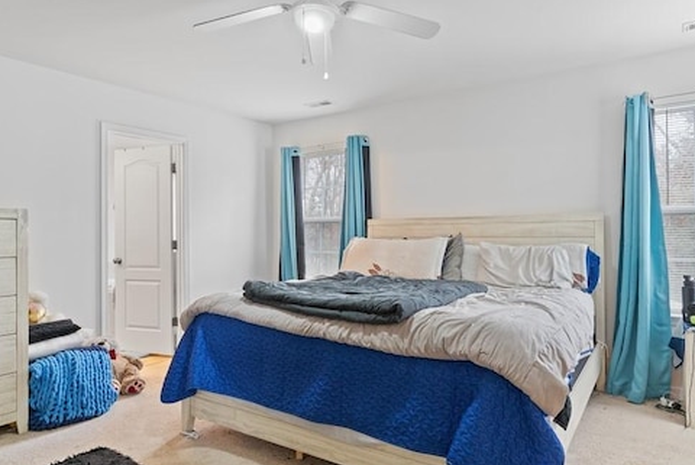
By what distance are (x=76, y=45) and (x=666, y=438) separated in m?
4.11

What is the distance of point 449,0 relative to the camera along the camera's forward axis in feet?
8.02

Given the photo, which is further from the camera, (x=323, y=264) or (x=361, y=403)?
(x=323, y=264)

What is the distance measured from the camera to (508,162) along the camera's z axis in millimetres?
3755

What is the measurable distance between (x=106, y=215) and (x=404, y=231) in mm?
2423

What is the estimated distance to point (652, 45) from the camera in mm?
3062

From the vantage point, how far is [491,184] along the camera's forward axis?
383 cm

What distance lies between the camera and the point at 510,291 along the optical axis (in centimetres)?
288

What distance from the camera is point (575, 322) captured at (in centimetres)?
222

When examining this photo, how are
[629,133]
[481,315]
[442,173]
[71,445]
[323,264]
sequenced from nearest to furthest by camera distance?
1. [481,315]
2. [71,445]
3. [629,133]
4. [442,173]
5. [323,264]

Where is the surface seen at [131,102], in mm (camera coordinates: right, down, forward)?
(-1777, -1064, 3897)

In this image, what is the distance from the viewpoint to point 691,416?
2.59 metres

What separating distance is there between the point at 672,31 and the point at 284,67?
244 centimetres

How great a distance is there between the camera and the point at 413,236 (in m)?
4.04

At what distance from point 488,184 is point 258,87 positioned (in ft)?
6.67

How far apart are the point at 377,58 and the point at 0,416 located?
310 cm

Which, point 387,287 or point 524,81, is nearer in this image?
point 387,287

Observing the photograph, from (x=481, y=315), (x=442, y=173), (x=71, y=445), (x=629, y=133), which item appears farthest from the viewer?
(x=442, y=173)

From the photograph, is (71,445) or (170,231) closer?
(71,445)

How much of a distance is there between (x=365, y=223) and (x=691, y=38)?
8.74ft

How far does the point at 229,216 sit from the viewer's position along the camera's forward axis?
4.73m

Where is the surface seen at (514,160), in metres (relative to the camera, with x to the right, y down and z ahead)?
(1.32, -0.57, 3.73)

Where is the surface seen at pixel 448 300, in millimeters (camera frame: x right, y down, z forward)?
(503, 342, 2332)
